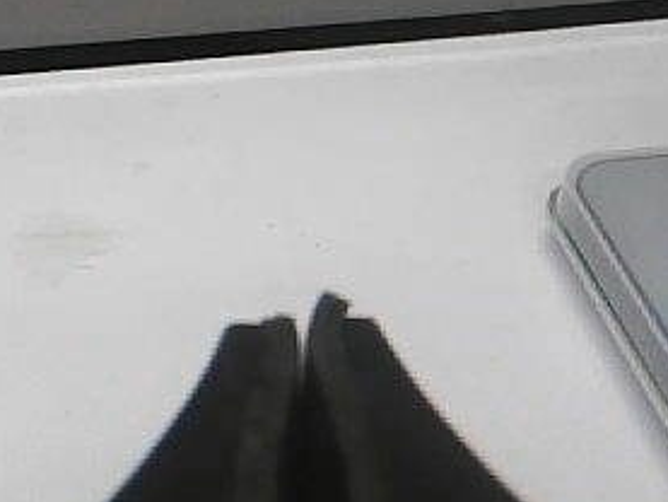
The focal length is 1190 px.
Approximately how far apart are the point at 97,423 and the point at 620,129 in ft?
0.93

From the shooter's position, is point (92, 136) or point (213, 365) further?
point (92, 136)

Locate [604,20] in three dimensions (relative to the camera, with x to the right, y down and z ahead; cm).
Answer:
(14.6, -12.5, 64.1)

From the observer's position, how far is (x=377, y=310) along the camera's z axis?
1.494 ft

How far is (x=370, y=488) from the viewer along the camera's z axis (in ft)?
0.27

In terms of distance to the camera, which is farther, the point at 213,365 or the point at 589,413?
the point at 589,413

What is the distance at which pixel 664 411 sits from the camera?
404mm

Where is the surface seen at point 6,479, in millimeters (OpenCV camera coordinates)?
(-105, 72, 387)

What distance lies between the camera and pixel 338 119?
54.5 centimetres

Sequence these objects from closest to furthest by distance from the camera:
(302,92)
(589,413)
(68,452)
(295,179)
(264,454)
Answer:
(264,454) < (68,452) < (589,413) < (295,179) < (302,92)

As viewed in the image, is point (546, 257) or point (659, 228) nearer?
point (659, 228)

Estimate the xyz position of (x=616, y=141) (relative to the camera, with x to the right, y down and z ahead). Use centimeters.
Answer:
(12.9, -5.0, 54.5)

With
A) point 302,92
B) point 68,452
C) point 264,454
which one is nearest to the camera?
point 264,454

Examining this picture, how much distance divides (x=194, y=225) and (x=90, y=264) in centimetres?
4.6

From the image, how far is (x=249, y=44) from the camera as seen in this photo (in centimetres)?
59.2

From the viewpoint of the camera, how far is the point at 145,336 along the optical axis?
43.7 cm

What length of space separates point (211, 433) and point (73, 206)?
1.354ft

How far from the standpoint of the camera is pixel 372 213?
0.50 meters

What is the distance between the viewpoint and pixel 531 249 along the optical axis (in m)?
0.49

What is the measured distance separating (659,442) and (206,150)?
0.23 meters

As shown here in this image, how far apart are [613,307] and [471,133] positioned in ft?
0.45

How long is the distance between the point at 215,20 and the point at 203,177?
107 mm

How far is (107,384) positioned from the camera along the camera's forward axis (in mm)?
418
